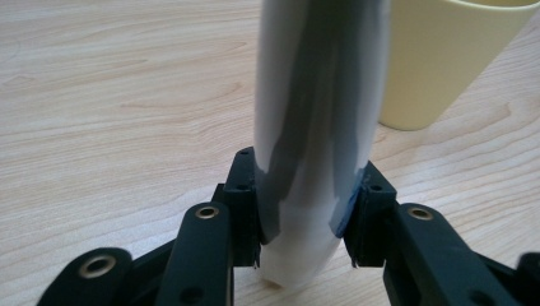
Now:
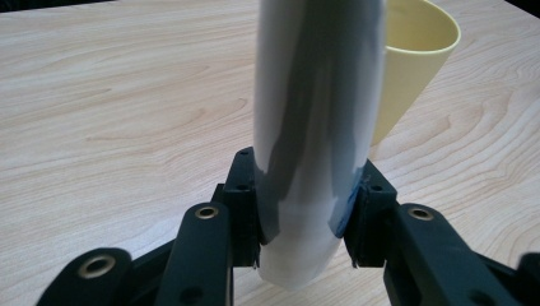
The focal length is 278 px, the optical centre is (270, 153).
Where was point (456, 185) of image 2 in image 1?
[520, 176]
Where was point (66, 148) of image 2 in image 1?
[101, 113]
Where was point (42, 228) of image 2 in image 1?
[73, 188]
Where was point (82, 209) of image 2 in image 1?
[113, 172]
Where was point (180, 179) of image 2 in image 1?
[213, 149]
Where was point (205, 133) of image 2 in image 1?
[241, 106]
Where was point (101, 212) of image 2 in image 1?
[132, 176]
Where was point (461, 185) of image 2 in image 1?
[526, 177]
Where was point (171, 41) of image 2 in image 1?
[208, 18]
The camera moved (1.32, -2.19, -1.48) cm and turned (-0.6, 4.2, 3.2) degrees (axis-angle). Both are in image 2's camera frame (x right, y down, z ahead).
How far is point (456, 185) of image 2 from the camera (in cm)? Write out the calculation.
In image 1: (520, 176)
Lens distortion: small
Corrected for the turn = (520, 176) rotated by (0.6, -4.2, -3.2) degrees = (486, 159)
Shift in x = 486 - 456 = 30 px
Pixels from centre = 486 - 270 = 216 px
Depth = (focal length * move right - pixels from centre * move ahead) / shift = (278 * 1.32 - 216 * (-1.48)) / 30 = (366.96 - (-319.68)) / 30 = 686.64 / 30 = 22.9 cm
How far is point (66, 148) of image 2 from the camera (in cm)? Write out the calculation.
In image 1: (101, 113)
Lens distortion: small
Corrected for the turn = (101, 113) rotated by (0.6, -4.2, -3.2) degrees = (69, 119)
Shift in y = 119 - 148 = -29 px
Pixels from centre = 119 - 153 = -34 px
Depth = (focal length * move down - pixels from centre * move ahead) / shift = (278 * (-2.19) - (-34) * (-1.48)) / (-29) = (-608.82 - 50.32) / (-29) = -659.14 / (-29) = 22.7 cm
